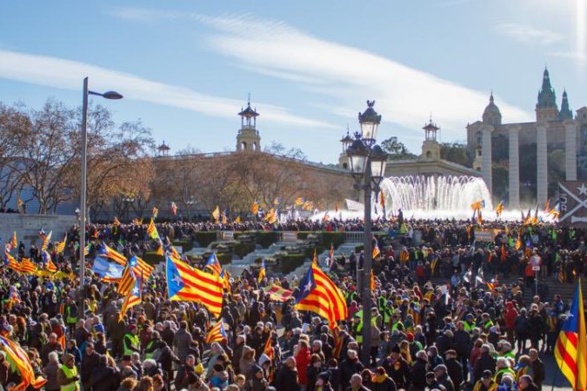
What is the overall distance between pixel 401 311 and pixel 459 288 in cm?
451

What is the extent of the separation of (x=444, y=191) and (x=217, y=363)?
70.8m

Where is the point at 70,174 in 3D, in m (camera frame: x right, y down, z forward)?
(-16.35, -1.57, 54.94)

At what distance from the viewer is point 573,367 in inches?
378

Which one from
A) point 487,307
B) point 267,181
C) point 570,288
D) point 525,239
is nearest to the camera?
point 487,307

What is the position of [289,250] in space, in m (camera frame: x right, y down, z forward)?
(-0.24, 2.92, 40.07)

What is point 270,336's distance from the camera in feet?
46.3

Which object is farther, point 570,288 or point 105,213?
point 105,213

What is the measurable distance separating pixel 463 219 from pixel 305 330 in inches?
1459

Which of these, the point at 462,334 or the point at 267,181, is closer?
the point at 462,334

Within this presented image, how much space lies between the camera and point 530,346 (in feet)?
65.7

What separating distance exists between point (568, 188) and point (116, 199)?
5989cm

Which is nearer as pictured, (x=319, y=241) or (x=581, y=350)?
(x=581, y=350)

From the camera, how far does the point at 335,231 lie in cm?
4327

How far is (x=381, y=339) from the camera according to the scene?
54.0ft

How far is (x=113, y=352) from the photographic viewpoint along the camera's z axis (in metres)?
17.0

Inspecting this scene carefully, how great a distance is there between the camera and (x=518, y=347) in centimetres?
1876

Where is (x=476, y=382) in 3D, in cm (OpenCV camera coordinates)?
(287, 294, 1201)

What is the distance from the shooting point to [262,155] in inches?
2643

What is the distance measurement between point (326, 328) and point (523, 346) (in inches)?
231

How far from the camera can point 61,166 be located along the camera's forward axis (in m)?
54.7

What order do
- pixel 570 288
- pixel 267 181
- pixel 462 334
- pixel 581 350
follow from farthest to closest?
pixel 267 181 → pixel 570 288 → pixel 462 334 → pixel 581 350

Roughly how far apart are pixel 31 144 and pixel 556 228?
34852 millimetres
